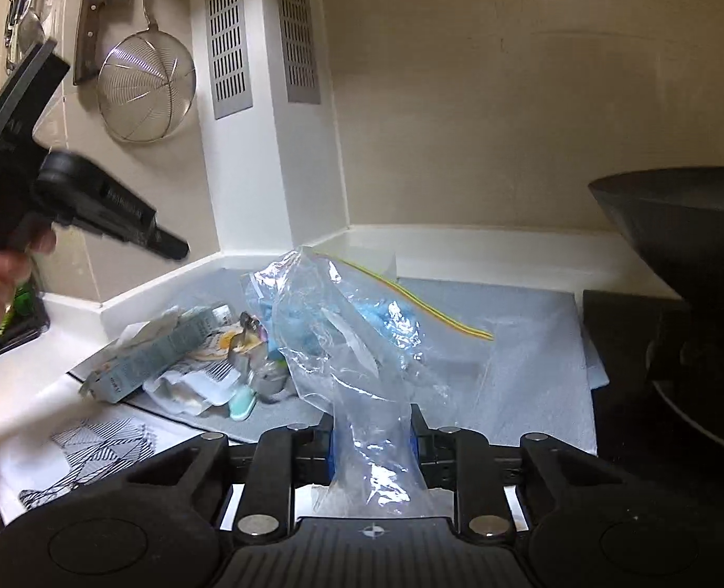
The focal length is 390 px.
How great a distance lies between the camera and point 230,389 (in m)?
0.27

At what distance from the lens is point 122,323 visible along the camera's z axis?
1.429 ft

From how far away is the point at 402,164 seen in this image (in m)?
0.56

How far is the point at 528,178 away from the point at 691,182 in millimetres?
228

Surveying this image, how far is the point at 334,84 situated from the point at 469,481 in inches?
24.37

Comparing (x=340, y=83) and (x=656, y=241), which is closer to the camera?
(x=656, y=241)

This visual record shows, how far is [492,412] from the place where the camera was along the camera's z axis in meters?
0.23

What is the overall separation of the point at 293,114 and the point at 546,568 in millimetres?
556

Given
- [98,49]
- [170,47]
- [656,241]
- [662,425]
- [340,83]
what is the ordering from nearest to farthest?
[656,241]
[662,425]
[98,49]
[170,47]
[340,83]

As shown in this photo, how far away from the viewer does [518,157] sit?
0.48 meters

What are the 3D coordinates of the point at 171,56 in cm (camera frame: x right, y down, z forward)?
(-25.2, -31.6, 40.2)

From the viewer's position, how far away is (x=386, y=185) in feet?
1.92

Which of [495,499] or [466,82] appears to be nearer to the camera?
[495,499]

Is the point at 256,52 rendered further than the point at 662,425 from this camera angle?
Yes

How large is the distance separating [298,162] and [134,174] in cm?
23.0

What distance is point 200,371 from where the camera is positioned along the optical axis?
275mm

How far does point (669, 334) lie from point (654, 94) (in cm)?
37.0

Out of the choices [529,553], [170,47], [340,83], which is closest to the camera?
[529,553]

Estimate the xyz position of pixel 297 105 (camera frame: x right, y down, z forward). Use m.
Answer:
(-0.092, -0.267, 0.504)

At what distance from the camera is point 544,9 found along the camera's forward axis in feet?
1.24

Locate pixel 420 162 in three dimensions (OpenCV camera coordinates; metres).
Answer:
(0.084, -0.193, 0.547)

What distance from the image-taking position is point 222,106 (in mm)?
495

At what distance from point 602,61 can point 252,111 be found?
47.1 cm
